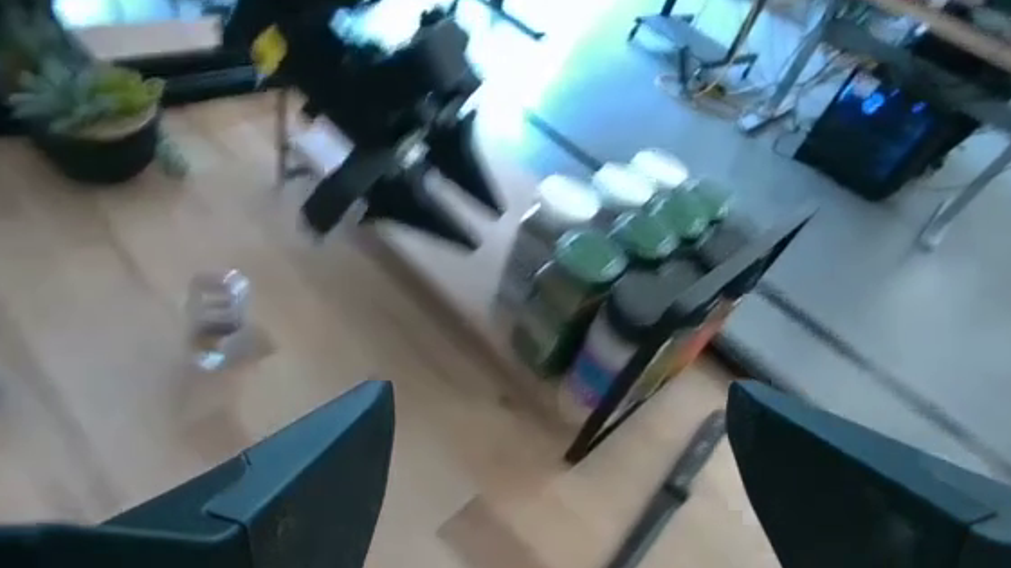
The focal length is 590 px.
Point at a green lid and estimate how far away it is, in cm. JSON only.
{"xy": [644, 235], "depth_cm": 40.4}
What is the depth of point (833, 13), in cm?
281.4
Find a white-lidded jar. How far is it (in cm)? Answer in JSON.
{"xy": [566, 204], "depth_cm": 41.0}
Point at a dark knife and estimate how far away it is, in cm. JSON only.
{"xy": [671, 496], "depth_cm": 44.0}
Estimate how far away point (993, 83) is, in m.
2.496
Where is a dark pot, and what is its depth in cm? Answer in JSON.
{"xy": [94, 159], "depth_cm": 48.3}
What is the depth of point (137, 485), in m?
0.352
